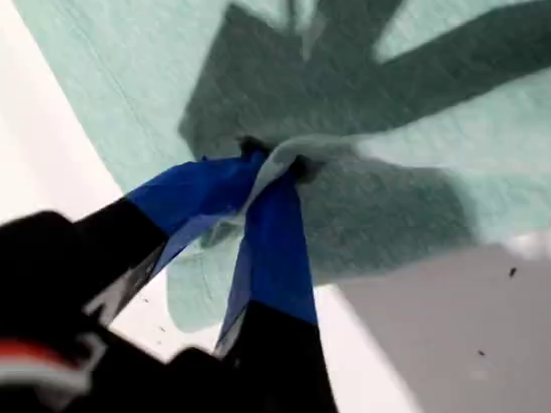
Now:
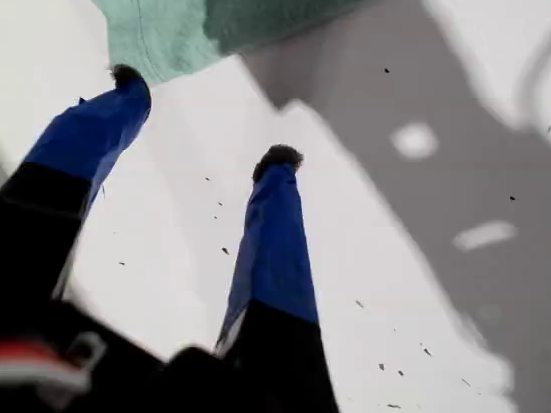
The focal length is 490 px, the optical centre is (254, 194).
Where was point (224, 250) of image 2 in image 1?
hidden
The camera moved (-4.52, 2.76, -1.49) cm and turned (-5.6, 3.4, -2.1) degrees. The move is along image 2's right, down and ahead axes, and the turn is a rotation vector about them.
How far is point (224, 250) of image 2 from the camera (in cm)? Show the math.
Same point in image 1: hidden, so can't triangulate
Depth ≈ 24.6 cm
